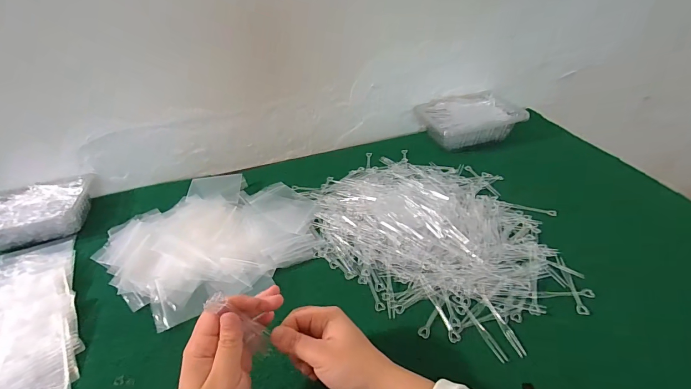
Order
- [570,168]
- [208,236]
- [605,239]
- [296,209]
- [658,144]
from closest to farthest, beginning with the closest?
[208,236] → [296,209] → [605,239] → [570,168] → [658,144]

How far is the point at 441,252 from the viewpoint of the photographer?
465 millimetres

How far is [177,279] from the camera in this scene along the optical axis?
0.455m

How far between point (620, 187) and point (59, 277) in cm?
89.7

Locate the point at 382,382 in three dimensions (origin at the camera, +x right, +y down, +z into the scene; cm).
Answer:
(3.0, 15.5, 28.3)

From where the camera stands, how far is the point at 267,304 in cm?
29.4

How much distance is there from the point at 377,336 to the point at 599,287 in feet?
1.580

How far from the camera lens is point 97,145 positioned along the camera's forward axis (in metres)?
0.577

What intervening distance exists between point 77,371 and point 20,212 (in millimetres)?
307

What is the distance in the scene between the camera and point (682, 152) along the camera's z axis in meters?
1.213

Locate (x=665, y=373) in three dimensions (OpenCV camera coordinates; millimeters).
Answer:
(463, 260, 521)

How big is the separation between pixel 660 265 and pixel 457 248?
1.127ft

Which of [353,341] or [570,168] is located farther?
[570,168]

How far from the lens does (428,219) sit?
499 mm

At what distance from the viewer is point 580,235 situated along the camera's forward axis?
680 mm

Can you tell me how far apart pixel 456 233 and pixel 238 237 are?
31.2 centimetres

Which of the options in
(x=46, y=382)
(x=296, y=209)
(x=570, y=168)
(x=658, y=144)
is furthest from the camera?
(x=658, y=144)

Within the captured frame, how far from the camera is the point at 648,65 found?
3.269 ft

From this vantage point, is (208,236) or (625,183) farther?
(625,183)

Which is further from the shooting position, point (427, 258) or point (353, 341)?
point (427, 258)

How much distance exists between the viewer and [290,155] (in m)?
0.699

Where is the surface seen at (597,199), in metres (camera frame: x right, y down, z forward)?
(0.466, 0.010, 0.663)

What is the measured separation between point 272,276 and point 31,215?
402 millimetres
